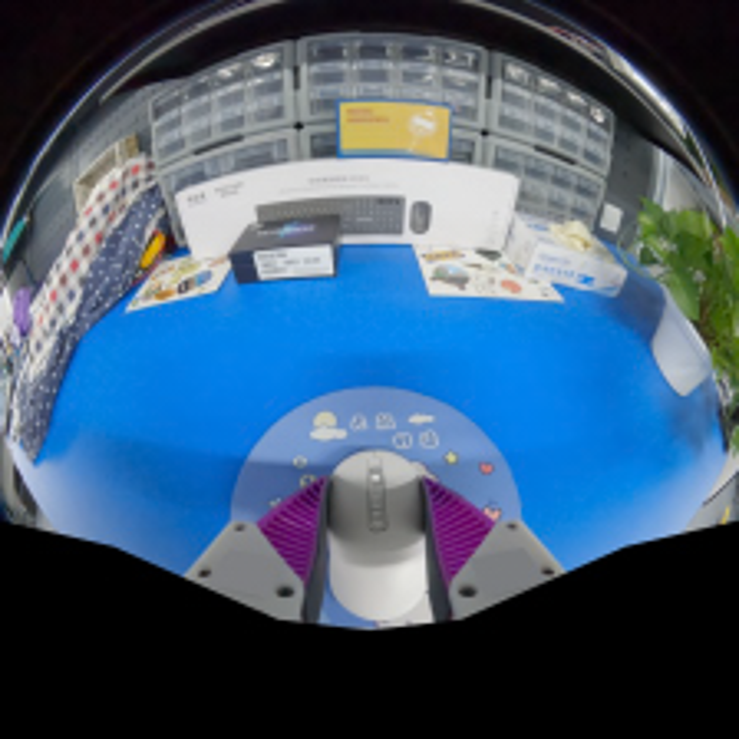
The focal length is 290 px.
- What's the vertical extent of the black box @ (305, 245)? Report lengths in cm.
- I'd say 5.3 centimeters.
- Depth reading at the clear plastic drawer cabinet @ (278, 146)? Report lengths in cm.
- Around 32.8 centimeters.
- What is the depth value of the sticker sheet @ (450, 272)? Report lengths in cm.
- About 36.5 centimeters from the camera.
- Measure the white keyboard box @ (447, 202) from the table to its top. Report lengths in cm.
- Its top is 13.1 centimeters up.
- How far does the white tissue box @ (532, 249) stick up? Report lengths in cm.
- It stands 6.9 centimeters high.
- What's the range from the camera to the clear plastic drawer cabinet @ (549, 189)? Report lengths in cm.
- It's roughly 36.4 centimeters from the lens.
